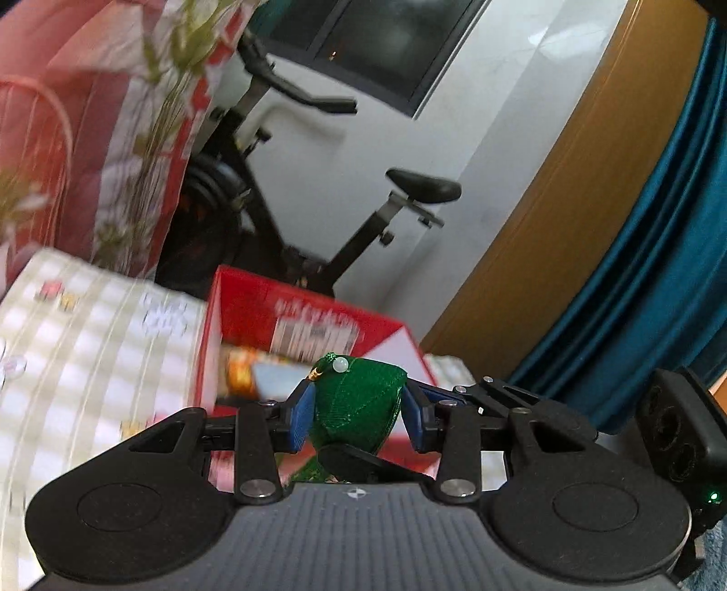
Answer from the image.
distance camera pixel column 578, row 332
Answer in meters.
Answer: Around 0.87 meters.
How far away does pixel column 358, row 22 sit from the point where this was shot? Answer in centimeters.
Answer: 105 centimeters from the camera.
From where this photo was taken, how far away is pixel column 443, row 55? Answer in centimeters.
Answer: 109 centimeters.
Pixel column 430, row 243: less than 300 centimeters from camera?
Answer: Yes.
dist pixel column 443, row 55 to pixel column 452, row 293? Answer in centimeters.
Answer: It comes to 101 centimeters.
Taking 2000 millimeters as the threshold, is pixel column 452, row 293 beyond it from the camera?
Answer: No.
